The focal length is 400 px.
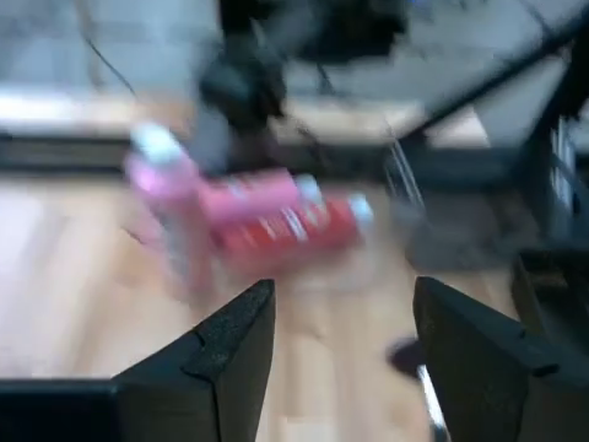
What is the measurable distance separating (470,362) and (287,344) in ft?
0.983

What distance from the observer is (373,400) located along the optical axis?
32.9 cm

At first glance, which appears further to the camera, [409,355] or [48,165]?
[48,165]

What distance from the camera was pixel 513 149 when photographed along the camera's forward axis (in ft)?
1.666

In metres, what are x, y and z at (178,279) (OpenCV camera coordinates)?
(-0.108, 0.055, 0.374)

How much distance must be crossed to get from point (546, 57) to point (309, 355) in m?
0.376

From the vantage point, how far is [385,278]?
40.7cm

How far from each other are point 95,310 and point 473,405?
0.373 m

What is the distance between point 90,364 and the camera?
340mm

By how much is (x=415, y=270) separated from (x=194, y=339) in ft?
1.226

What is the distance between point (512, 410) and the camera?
0.061m

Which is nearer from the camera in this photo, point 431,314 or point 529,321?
point 431,314

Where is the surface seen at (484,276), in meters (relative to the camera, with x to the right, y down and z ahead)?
(0.202, 0.060, 0.414)

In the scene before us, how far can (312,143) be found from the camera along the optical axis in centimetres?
50.9

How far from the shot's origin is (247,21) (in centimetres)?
41.3

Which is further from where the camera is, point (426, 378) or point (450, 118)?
point (450, 118)

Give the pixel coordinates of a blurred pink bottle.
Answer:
(165, 195)

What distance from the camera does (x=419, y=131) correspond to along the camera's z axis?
0.450 meters
